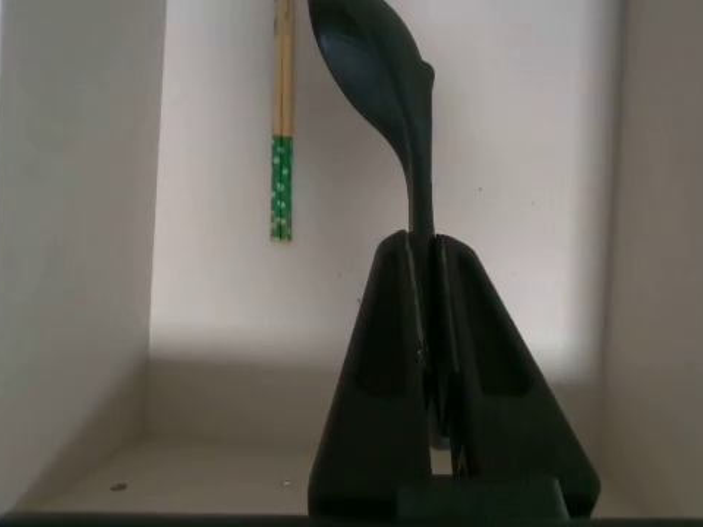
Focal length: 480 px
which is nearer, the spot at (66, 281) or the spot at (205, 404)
the spot at (66, 281)
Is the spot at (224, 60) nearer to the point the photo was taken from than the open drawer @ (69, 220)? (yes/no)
no
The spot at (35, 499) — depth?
approximately 249 mm
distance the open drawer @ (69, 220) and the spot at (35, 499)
approximately 141 mm
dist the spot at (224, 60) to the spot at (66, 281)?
approximately 187 mm
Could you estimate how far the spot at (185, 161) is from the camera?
approximately 354 mm
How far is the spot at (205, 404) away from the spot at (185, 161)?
approximately 174 mm
